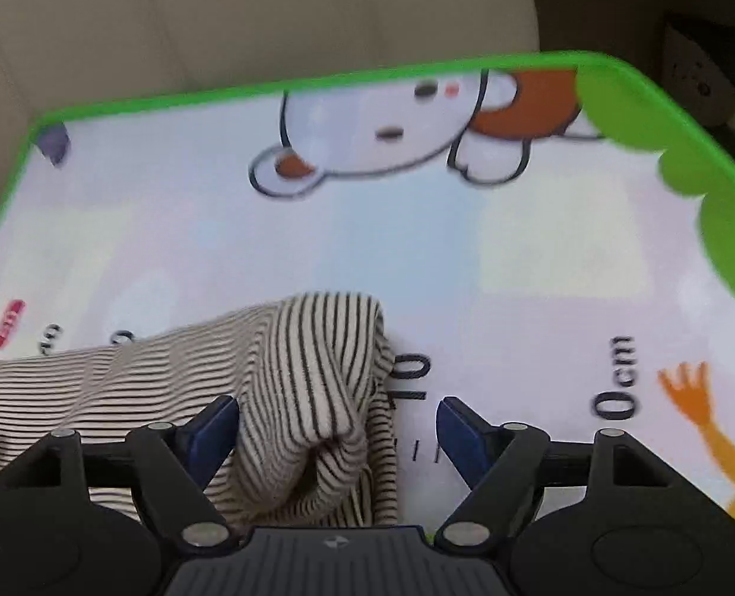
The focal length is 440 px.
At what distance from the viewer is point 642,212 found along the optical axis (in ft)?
0.789

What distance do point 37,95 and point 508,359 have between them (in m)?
0.504

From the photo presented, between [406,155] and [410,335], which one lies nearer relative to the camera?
[410,335]

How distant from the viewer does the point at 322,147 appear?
13.49 inches

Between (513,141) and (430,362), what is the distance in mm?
176

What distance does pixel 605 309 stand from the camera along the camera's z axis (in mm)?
214

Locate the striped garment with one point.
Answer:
[307,373]

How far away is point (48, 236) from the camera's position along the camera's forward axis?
0.387m

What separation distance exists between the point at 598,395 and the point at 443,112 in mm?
235

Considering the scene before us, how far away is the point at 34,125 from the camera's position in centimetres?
36.9

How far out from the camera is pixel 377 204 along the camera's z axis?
0.987ft

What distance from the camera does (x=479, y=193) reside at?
283mm

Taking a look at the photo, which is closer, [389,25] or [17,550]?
[17,550]

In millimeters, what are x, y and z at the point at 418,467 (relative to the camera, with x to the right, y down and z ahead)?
(23, 75, 190)

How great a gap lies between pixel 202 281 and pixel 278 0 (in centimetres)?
25.9

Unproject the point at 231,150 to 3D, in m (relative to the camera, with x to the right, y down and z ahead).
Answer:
(-0.117, -0.129, 0.365)

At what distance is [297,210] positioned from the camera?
31.7 centimetres

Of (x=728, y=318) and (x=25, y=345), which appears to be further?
(x=25, y=345)
